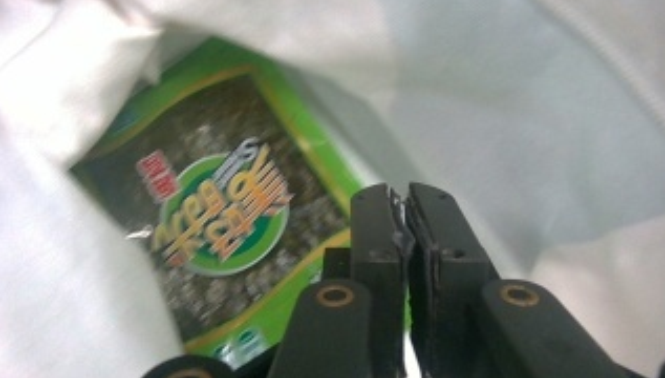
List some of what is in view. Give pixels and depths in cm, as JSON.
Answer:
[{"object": "packet", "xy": [221, 206], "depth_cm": 18.5}]

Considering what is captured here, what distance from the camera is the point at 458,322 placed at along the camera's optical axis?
0.250ft

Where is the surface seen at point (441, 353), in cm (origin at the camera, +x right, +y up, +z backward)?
(1.9, -2.9, -7.7)

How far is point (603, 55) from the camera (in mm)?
105

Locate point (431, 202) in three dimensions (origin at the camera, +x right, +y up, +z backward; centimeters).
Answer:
(2.1, -0.3, -9.8)

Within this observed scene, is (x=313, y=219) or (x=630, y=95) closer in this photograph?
(x=630, y=95)

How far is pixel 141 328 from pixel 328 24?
0.12m

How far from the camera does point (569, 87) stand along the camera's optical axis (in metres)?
0.12

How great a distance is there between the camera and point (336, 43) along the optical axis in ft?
0.53

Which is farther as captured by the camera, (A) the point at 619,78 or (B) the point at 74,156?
(B) the point at 74,156

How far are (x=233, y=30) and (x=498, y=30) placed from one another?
94 mm

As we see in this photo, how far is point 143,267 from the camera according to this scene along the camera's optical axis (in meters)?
0.16

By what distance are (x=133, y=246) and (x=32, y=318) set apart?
0.03 m

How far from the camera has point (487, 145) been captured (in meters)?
0.16

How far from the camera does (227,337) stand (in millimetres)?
164

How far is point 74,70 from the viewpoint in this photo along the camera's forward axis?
160 millimetres

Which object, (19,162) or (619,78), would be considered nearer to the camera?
(619,78)

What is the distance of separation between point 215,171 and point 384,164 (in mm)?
73
